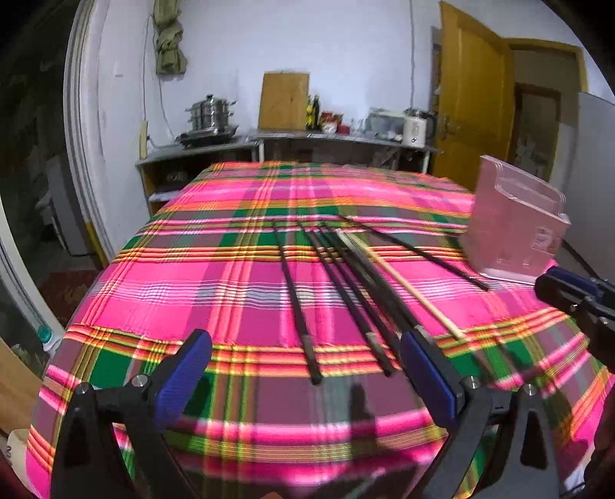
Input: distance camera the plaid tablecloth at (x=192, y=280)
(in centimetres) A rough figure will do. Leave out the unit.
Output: 22
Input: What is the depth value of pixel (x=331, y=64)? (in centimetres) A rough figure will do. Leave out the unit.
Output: 119
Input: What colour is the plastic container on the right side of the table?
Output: Pink
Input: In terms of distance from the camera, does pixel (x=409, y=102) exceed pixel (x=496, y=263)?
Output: yes
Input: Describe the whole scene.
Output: A table covered with a bright plaid cloth fills most of the view, with several thin dark sticks and one pale stick laid out on it and a plastic container at the right. Dark gripper fingers with blue pads reach in from the bottom. Behind the table are a counter with kitchen items, a white wall and an open wooden door.
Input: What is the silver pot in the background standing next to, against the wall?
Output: A wooden board
